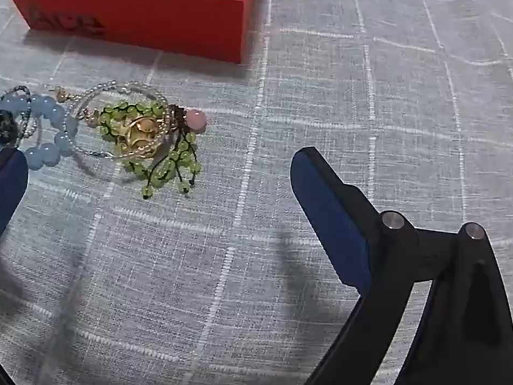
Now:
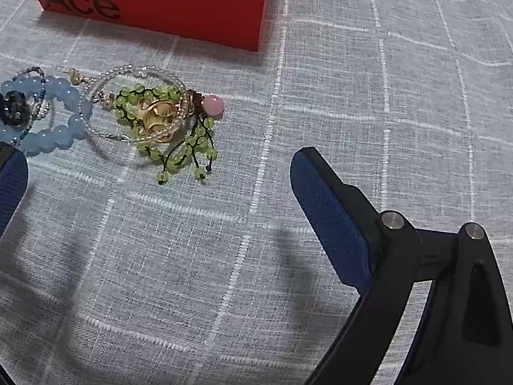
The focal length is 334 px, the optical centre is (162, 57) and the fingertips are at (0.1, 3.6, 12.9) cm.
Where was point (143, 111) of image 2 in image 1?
[126, 127]
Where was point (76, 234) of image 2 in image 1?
[65, 249]
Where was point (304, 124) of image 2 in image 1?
[288, 134]
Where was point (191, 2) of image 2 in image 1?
[171, 17]
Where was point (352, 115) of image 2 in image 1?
[336, 124]
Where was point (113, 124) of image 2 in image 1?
[98, 140]
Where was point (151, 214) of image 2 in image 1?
[137, 228]
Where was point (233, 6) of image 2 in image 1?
[214, 20]
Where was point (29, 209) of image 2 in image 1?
[19, 226]
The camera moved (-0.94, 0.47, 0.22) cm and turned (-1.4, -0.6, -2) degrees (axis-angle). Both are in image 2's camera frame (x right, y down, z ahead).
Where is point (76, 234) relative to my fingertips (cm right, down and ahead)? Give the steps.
In image 1: (65, 249)
Lens distortion: too large to triangulate
Depth by eye: about 16.0 cm
Right of the camera: about -4.7 cm
Down from the camera: about 9.7 cm
Offset = (right, down, depth) - fingertips = (-4.7, 9.7, 16.0) - (0.1, 3.6, 12.9) = (-4.8, 6.1, 3.1) cm
Would the fingertips close on that exact spot? no
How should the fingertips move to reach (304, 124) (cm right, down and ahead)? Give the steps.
In image 1: (288, 134)
Lens distortion: too large to triangulate
Depth by eye: about 18.4 cm
Right of the camera: about 8.5 cm
Down from the camera: about 4.0 cm
Offset = (right, down, depth) - fingertips = (8.5, 4.0, 18.4) - (0.1, 3.6, 12.9) = (8.4, 0.4, 5.5) cm
Would the fingertips close on that exact spot? no
